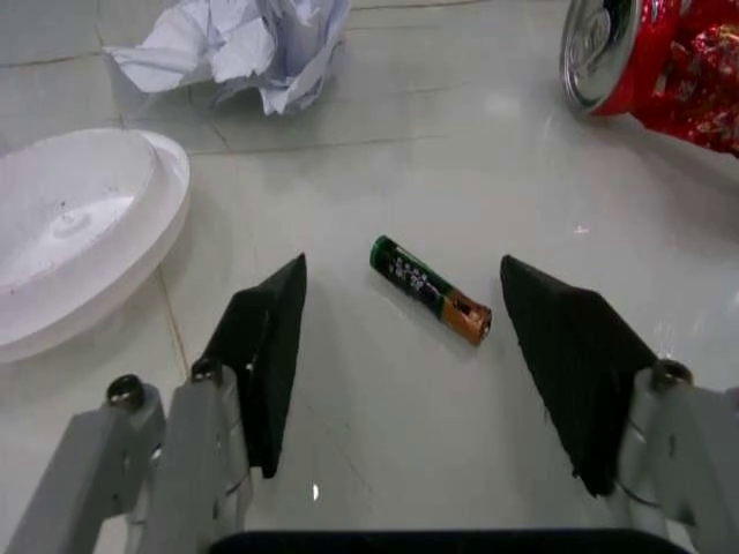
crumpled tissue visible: yes
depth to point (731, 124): 5 inches
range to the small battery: 5 inches
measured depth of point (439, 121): 7 inches
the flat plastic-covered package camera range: flat plastic-covered package not found
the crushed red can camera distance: 6 inches
